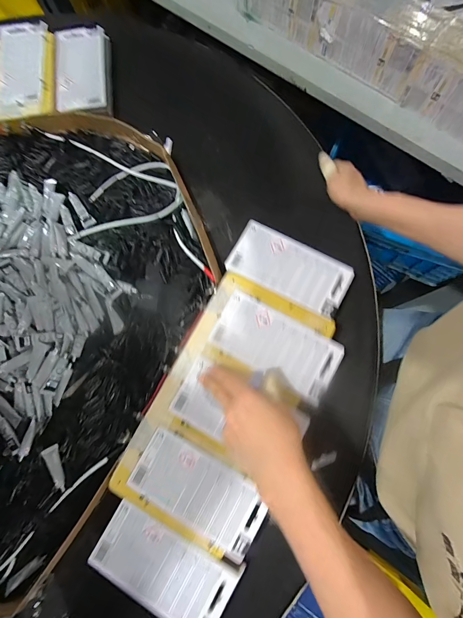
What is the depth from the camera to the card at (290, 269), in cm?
43.2
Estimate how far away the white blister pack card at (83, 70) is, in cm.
52.7
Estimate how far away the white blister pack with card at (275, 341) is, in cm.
39.8
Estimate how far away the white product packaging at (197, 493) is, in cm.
36.6
